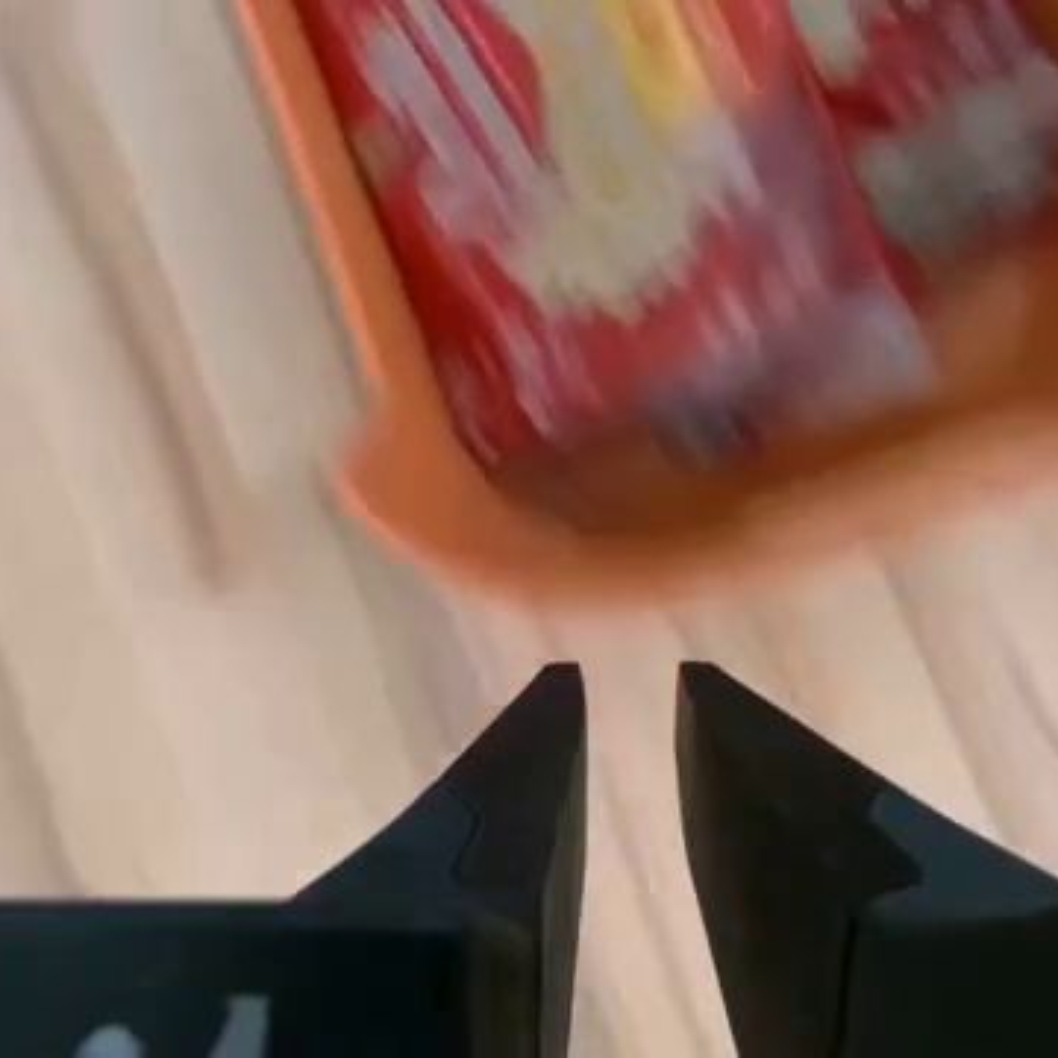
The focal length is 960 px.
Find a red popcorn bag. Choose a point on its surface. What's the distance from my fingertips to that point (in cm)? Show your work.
Where the fingertips would meet: pixel (640, 697), depth ~ 10.9 cm
Red popcorn bag: pixel (630, 230), depth ~ 21.0 cm
Ahead = object depth - fingertip depth = 21.0 - 10.9 = 10.1 cm
Right of the fingertips ~ 0.8 cm
Down from the fingertips ~ -8.6 cm
Distance = sqrt(ahead**2 + right**2 + down**2) = sqrt(10.1**2 + 0.8**2 + (-8.6)**2) = 13.3 cm
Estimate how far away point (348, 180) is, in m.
0.211
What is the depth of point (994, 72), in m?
0.206
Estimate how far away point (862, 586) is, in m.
0.258
